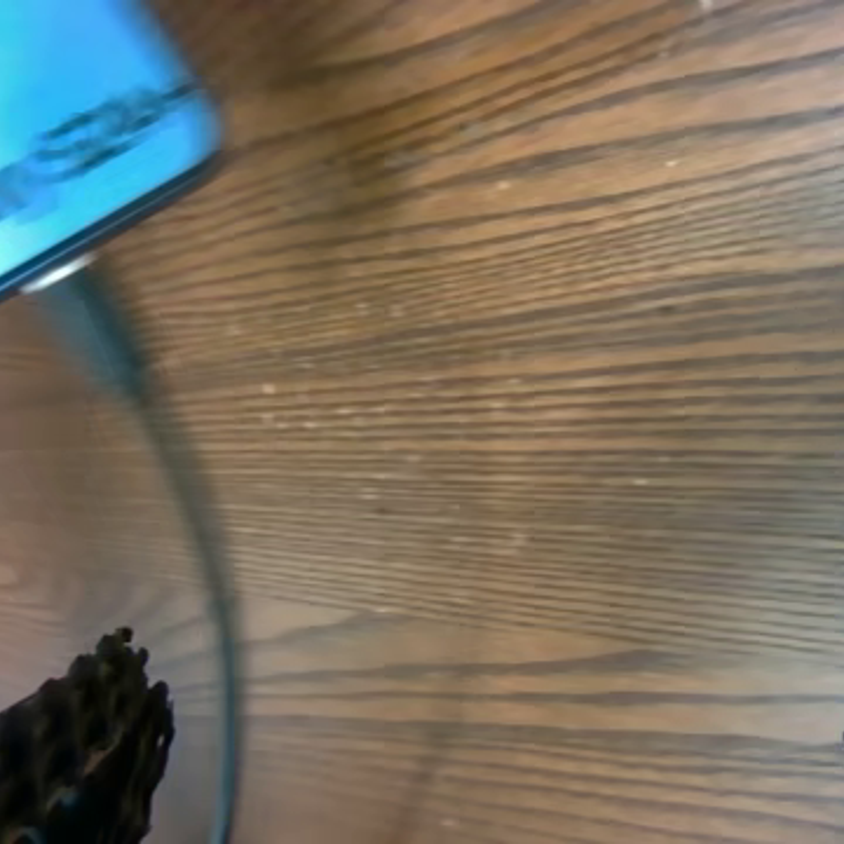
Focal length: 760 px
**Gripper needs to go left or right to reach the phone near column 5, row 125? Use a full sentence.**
The lateral correction needed for the phone near column 5, row 125 is to the left.

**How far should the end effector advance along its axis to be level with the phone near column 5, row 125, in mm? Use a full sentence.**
Depth-wise, along the approach, the phone near column 5, row 125 lies in front of the fingers by 63 mm.

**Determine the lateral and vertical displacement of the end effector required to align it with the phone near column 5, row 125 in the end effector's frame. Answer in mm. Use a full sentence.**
To line the gripper up with the phone near column 5, row 125 in its own frame, it should move 88 mm to the left and 63 mm up.

